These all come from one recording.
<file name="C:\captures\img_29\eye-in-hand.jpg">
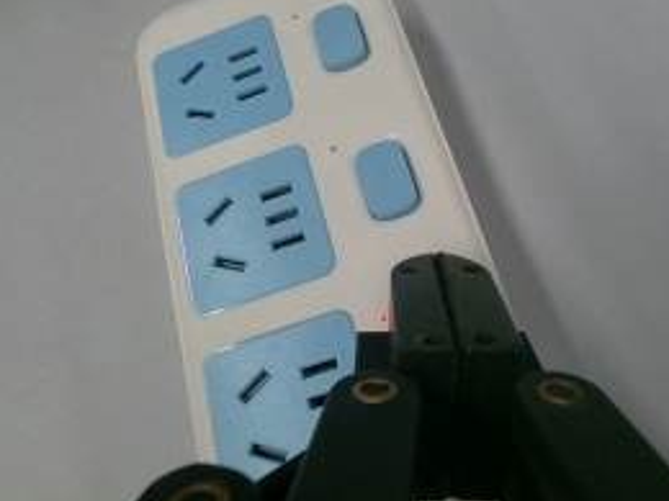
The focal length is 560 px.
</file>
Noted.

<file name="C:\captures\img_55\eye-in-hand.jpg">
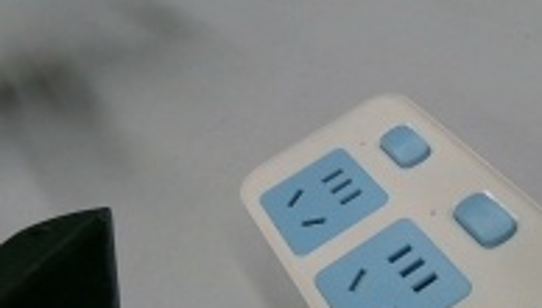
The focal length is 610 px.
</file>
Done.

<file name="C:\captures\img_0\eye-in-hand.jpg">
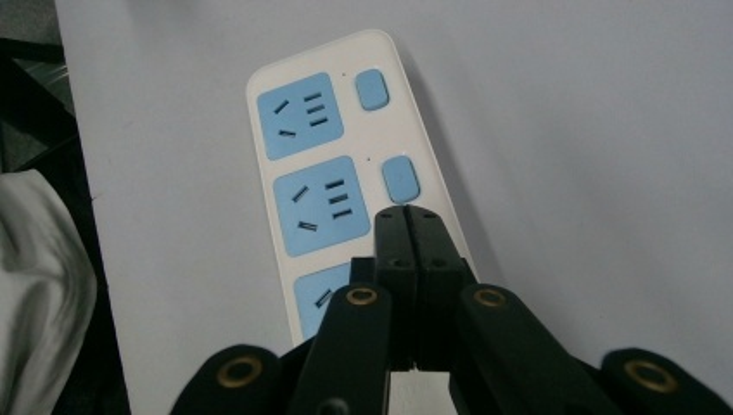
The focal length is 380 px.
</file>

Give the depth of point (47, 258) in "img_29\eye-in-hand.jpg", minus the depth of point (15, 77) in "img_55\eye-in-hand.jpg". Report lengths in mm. -240 millimetres
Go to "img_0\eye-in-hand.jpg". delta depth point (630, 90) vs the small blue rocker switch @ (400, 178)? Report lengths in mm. Approx. 22 millimetres
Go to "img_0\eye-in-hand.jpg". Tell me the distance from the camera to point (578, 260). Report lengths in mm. Approx. 148 millimetres
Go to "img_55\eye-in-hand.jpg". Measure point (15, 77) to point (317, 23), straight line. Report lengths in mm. Approx. 211 millimetres
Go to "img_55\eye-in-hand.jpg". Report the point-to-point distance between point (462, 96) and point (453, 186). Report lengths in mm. Approx. 80 millimetres
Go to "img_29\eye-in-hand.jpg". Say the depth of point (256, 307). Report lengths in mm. Approx. 121 millimetres
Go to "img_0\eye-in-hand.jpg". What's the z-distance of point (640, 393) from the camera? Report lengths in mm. Approx. 50 millimetres
